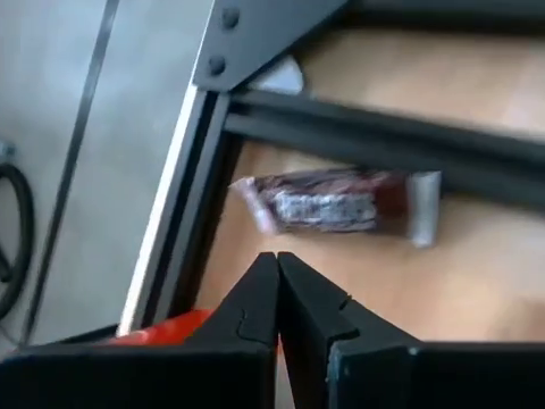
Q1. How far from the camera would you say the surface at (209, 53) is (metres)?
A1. 0.16 m.

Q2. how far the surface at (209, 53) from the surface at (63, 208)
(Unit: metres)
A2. 1.64 m.

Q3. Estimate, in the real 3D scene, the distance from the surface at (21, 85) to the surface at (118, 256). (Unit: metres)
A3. 1.10 m.

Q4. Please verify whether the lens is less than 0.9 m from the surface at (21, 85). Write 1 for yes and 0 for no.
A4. 0

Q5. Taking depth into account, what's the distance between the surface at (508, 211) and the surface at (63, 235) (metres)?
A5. 1.71 m.

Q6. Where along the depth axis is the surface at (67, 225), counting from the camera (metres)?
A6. 1.51 m.

